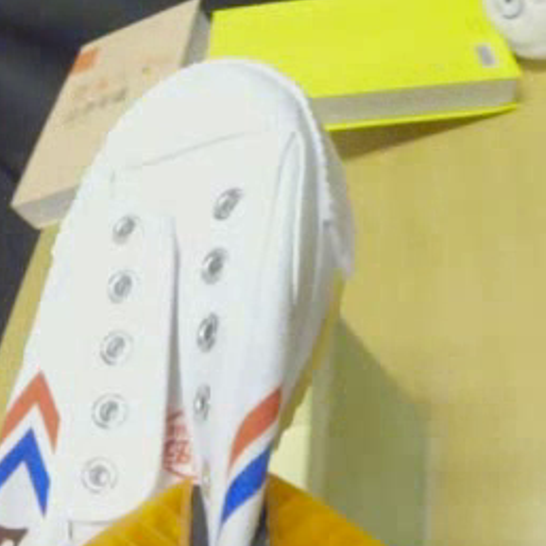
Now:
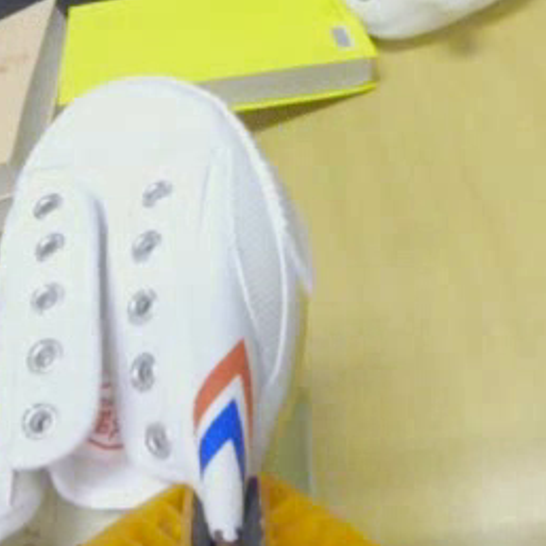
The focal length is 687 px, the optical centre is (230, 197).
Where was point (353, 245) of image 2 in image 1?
[488, 264]
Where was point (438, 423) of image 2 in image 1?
out of view
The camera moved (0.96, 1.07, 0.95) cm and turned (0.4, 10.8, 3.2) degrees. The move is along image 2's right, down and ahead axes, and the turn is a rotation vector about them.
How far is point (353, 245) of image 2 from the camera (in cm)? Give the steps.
Match in image 1: (488, 264)
Lens distortion: too large to triangulate
Estimated depth ≈ 48.1 cm
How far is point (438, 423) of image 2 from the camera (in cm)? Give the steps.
Match in image 1: out of view, so can't triangulate
Estimated depth ≈ 36.8 cm
